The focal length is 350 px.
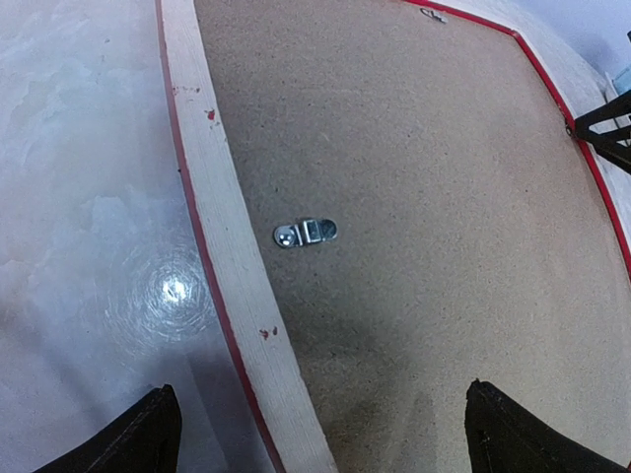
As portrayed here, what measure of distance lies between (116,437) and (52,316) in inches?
1.99

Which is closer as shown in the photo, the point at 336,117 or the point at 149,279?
the point at 149,279

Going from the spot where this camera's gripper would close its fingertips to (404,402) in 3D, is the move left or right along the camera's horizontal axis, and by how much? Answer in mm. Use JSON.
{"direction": "right", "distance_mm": 32}

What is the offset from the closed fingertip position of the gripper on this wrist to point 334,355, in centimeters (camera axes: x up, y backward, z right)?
(1.0, -2.3, 0.5)

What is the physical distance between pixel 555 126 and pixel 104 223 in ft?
1.052

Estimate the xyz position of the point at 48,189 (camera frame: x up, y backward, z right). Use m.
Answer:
(0.017, -0.099, -0.096)

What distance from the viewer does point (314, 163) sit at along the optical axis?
138mm

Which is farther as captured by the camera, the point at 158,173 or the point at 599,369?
the point at 599,369

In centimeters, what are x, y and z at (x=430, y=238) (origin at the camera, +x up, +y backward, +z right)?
(-0.1, -14.7, 5.0)

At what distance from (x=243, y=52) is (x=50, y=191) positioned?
0.104 m

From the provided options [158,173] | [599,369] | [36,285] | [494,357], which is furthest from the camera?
[599,369]

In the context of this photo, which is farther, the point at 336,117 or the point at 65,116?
the point at 336,117

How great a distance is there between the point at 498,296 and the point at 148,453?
0.158m

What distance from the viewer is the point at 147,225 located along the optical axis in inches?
4.33

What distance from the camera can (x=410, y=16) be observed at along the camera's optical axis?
212 millimetres

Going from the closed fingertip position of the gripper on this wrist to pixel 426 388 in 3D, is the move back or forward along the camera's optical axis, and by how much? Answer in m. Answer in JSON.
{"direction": "forward", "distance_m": 0.030}

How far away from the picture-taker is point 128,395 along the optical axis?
0.297 feet

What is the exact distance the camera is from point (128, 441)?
6.5 centimetres

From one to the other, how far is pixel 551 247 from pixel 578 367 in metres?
0.078

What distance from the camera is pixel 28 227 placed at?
0.092 metres

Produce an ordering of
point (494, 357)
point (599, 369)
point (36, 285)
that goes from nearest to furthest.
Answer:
point (36, 285) → point (494, 357) → point (599, 369)

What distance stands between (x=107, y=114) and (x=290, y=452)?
139 mm

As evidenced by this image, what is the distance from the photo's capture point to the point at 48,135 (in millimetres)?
103

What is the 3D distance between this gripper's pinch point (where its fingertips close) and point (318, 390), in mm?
17

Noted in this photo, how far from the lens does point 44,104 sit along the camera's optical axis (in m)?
0.105

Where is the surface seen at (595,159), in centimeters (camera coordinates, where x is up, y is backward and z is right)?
(7.2, -24.4, 25.7)

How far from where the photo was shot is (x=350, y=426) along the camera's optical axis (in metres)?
0.110
